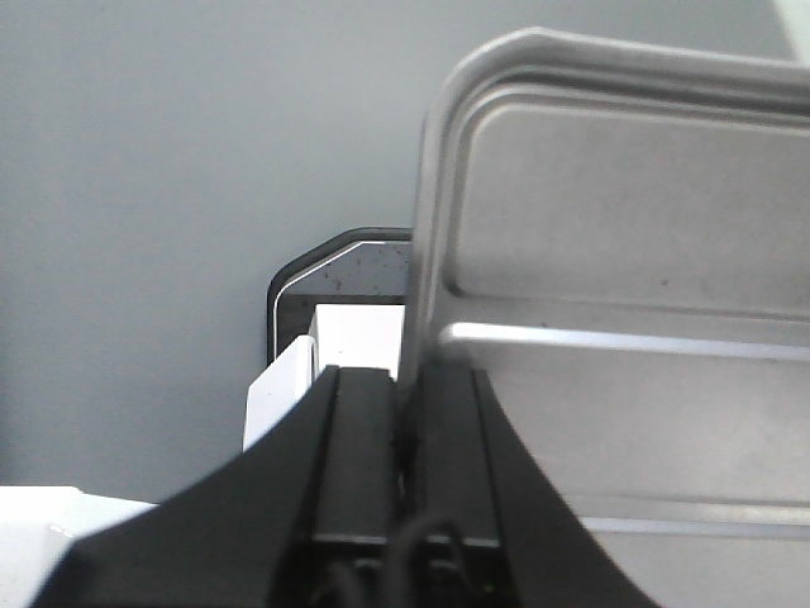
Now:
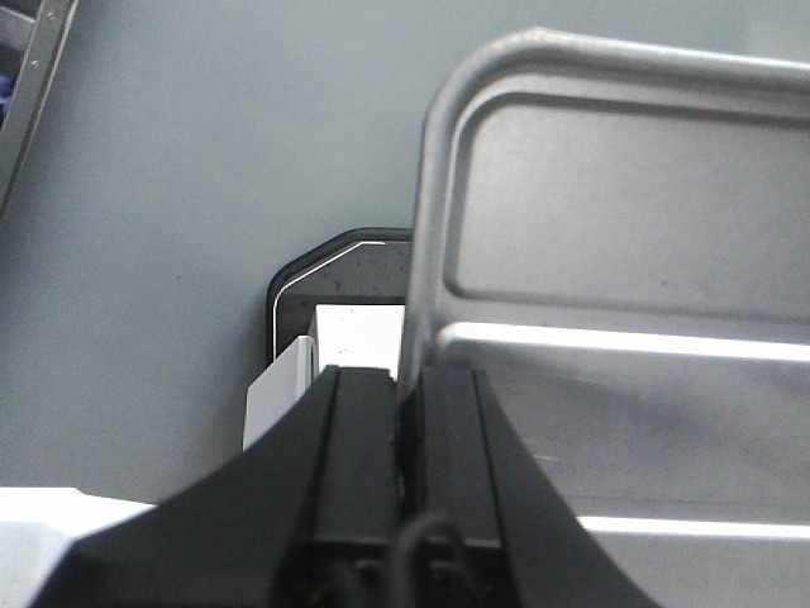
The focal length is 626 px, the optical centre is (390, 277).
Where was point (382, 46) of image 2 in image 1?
[381, 46]
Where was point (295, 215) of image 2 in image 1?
[295, 214]
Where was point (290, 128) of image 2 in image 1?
[290, 128]
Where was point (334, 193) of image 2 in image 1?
[334, 192]
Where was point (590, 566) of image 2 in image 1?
on the gripper
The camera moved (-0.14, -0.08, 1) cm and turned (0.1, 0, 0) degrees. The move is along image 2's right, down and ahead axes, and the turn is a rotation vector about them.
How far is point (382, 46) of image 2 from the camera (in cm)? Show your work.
Same point in image 1: (381, 46)
Lens distortion: small
Corrected for the turn = (381, 46) rotated by (-0.1, 0, 0) degrees = (381, 47)
Parallax in x = 381 - 382 = -1 px, too small to triangulate
Depth by eye ≈ 92.9 cm
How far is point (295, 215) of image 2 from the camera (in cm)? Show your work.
Same point in image 1: (295, 214)
Lens distortion: small
Corrected for the turn = (295, 214) rotated by (-0.1, 0, 0) degrees = (295, 215)
Parallax in x = 295 - 295 = 0 px, too small to triangulate
Depth by eye ≈ 92.5 cm
